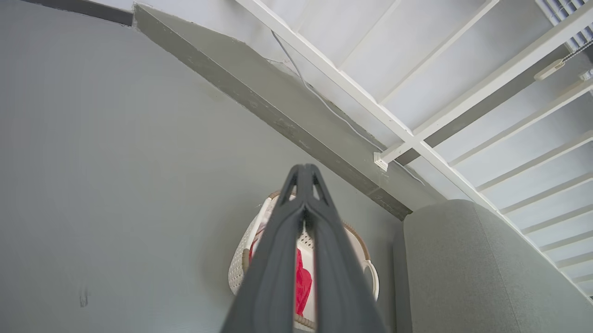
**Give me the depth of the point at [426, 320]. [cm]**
50.3

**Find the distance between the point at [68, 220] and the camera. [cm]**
36.9

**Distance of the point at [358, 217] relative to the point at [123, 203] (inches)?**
26.8

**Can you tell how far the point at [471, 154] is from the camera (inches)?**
33.4

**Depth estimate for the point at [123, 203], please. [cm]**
43.1

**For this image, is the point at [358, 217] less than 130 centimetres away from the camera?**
Yes.

